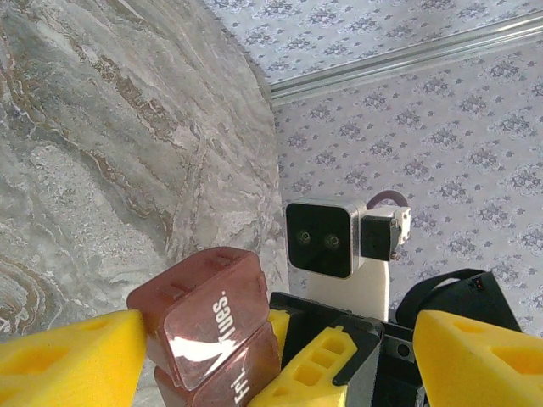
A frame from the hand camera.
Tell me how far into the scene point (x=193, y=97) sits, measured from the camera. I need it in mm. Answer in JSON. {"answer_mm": 465}
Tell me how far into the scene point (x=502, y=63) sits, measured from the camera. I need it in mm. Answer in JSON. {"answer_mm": 681}
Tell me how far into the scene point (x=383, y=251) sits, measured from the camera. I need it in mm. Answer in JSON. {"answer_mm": 179}
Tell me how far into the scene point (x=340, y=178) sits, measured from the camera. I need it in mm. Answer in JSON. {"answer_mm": 778}
